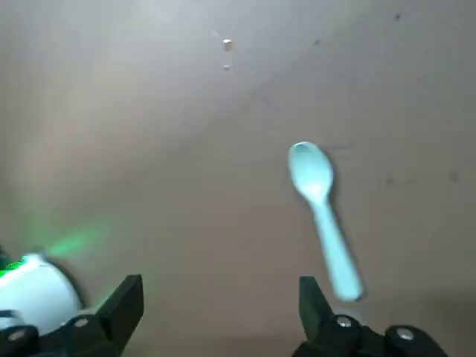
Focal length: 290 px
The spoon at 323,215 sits 13.9 centimetres from the gripper's fingertips.
